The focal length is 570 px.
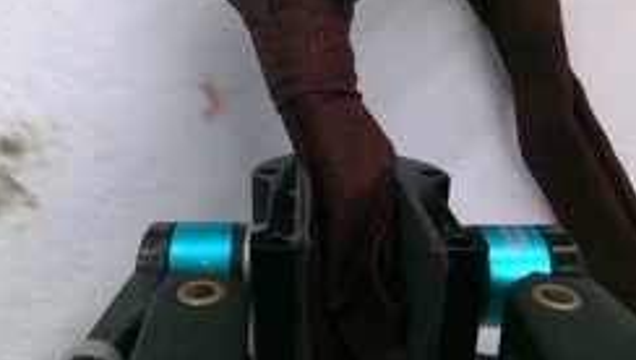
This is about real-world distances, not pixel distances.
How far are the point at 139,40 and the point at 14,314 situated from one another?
0.073m

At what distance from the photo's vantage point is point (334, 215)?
91mm

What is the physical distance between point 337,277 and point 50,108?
0.090 meters

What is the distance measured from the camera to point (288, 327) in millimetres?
81

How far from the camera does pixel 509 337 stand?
0.072 metres

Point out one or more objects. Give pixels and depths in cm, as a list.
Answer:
- knot (314, 87): 8.9 cm

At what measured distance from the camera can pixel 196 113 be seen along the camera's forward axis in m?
0.141

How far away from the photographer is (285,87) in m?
0.090

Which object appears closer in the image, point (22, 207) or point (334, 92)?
point (334, 92)

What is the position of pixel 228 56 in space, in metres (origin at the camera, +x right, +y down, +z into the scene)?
(-0.024, -0.032, 0.147)

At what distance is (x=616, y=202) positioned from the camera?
14.5cm

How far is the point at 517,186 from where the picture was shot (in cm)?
14.5

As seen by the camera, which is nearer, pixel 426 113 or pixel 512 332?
pixel 512 332

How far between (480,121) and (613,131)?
0.119 ft

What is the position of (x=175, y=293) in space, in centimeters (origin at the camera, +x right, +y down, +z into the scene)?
(-1.8, 1.4, 7.0)

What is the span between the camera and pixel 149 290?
0.256 ft

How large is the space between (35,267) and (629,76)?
0.161 metres

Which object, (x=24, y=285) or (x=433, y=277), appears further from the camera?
(x=24, y=285)
